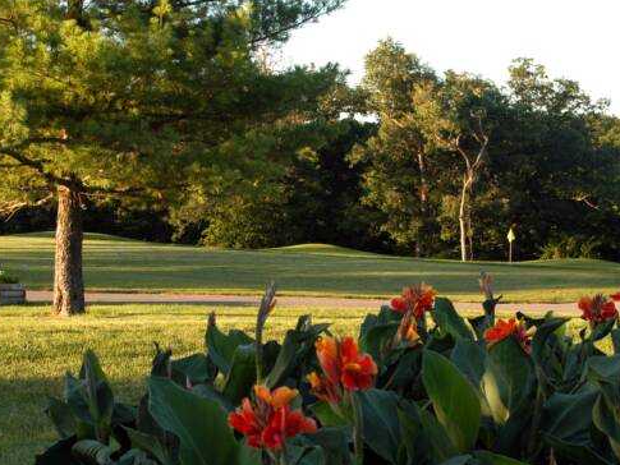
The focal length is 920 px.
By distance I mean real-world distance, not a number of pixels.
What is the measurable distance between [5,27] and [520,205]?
30.8 meters

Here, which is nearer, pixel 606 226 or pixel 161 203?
pixel 161 203

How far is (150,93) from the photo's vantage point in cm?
1112

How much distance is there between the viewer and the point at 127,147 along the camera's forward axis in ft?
35.7

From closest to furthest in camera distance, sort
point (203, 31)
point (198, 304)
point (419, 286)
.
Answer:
point (419, 286) < point (203, 31) < point (198, 304)

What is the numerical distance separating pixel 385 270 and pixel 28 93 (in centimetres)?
1519

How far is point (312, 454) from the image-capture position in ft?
4.22

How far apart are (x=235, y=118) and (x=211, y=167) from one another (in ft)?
3.69

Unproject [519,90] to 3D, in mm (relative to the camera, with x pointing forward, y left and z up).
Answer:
(39820, -9148, 6221)

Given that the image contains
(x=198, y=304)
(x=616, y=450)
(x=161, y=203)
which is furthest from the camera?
(x=198, y=304)

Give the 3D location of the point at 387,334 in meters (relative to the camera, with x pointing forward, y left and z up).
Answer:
(1.98, -0.17, -0.22)

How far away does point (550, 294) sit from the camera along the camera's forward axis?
60.0 ft

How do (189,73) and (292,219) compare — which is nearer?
(189,73)

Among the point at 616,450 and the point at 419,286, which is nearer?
the point at 616,450

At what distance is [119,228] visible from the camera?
41.8 metres

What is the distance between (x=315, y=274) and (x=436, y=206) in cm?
1773

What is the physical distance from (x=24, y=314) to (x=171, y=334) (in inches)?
151

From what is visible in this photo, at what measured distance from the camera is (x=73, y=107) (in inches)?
439

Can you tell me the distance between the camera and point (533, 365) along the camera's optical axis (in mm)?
1545

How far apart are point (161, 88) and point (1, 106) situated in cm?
211

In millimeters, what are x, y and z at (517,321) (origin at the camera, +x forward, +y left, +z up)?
(1942, -441, -189)

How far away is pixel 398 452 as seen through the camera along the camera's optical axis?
4.38 feet

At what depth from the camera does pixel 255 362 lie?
1.76m
